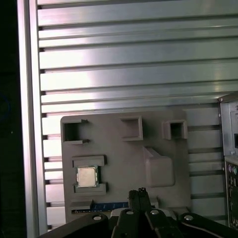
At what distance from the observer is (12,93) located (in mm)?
1249

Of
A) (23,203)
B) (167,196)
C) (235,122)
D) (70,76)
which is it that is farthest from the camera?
(23,203)

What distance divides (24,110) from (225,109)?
0.36 m

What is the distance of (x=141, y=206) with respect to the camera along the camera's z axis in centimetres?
12.9

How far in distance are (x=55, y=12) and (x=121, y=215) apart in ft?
1.25

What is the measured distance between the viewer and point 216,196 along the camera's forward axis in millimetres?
334

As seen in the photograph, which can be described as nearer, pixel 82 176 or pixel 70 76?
pixel 82 176

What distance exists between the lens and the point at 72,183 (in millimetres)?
341

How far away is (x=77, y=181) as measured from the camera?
0.33 m

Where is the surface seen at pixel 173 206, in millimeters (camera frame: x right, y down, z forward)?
(95, 151, 332)

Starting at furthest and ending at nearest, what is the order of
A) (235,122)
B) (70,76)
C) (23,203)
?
(23,203) → (70,76) → (235,122)

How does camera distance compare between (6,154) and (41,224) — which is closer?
(41,224)

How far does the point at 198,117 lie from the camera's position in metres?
0.34

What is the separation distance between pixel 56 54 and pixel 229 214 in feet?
1.35

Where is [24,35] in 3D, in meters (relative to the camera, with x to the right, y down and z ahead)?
(-0.174, -0.153, 0.365)

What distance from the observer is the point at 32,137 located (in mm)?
361

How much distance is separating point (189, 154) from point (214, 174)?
0.187ft

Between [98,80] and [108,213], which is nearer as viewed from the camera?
[108,213]

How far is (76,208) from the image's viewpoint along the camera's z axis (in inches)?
12.50

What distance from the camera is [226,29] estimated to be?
347mm

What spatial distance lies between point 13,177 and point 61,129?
1.13m

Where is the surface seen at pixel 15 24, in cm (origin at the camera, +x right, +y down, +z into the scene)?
(-65.3, -59.7, 126.2)

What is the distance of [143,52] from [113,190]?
0.25 meters
